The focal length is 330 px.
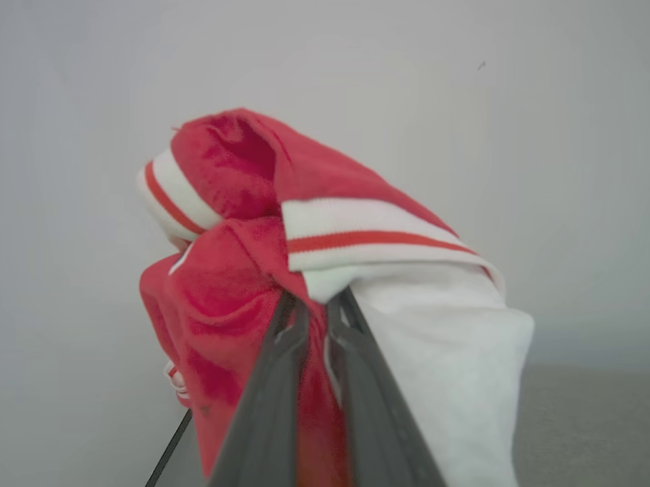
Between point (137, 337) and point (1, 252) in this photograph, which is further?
point (137, 337)

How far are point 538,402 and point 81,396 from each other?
27.49 inches

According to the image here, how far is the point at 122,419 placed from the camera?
25.16 inches

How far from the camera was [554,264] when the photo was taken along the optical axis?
16.78 inches

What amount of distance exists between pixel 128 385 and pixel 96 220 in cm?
33.6

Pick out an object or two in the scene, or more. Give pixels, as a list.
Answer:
- garment (237, 297)

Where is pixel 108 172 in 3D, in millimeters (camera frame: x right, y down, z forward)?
(-364, -119, 540)

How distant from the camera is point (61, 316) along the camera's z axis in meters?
0.506

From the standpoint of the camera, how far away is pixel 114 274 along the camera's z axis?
22.71 inches

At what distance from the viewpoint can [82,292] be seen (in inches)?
20.89

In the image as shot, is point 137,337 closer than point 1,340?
No

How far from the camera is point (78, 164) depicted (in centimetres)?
49.8

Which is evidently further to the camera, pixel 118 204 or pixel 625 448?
pixel 118 204

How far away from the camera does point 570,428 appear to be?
0.367 metres

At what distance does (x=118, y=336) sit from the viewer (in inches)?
23.79

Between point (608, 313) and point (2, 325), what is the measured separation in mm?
825

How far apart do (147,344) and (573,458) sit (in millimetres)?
703

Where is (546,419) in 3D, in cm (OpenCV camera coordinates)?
(25.1, 20.1, 37.8)
